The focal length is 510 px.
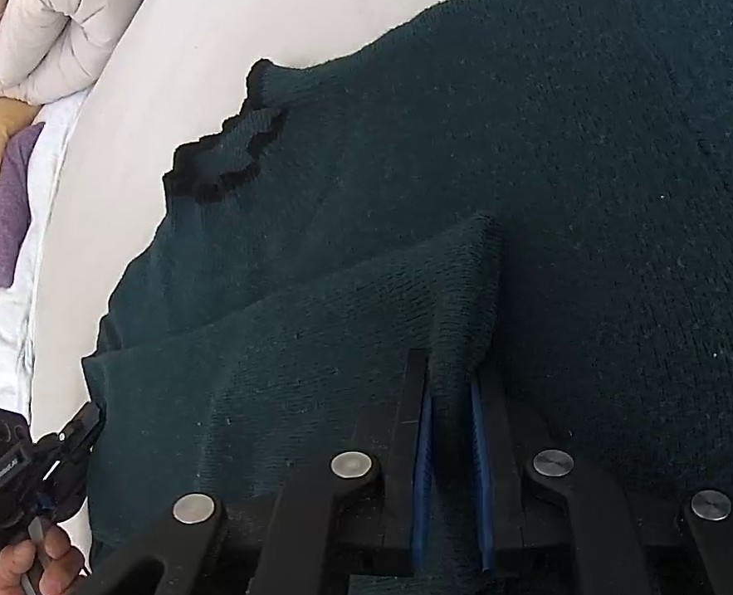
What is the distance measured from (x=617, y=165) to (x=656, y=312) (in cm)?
5.0

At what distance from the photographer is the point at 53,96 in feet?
4.300

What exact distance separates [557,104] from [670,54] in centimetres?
4.6

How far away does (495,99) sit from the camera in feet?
0.623

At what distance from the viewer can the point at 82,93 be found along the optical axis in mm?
1306

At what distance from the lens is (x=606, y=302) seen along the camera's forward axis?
0.482ft

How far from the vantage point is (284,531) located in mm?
79

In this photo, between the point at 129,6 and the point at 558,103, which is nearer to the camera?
the point at 558,103

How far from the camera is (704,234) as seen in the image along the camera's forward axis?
12.6 centimetres

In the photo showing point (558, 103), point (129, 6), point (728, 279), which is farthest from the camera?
point (129, 6)

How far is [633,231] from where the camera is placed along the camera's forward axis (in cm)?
14.2

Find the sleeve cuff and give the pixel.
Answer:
(464,295)

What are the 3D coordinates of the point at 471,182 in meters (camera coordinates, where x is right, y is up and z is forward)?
(0.040, 0.044, 0.191)

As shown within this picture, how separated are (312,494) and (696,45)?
0.558 feet

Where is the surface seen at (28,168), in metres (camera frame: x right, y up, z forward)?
(-1.063, 0.354, 1.313)

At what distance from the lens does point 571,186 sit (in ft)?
0.525

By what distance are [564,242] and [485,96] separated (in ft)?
0.245
